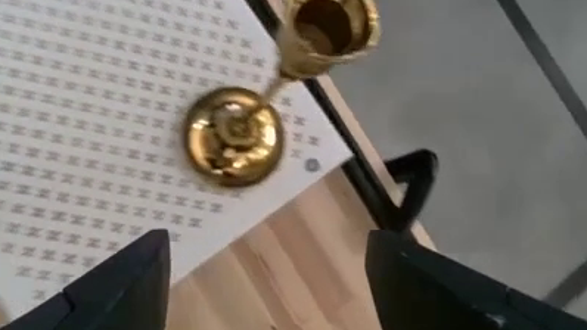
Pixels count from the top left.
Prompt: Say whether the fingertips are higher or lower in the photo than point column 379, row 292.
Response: higher

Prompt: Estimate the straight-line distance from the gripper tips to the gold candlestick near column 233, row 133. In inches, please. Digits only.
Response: 7.5

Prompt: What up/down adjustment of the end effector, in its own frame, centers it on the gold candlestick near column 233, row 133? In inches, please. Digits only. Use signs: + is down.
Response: 1.2

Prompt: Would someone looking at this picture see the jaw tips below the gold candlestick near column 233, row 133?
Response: yes

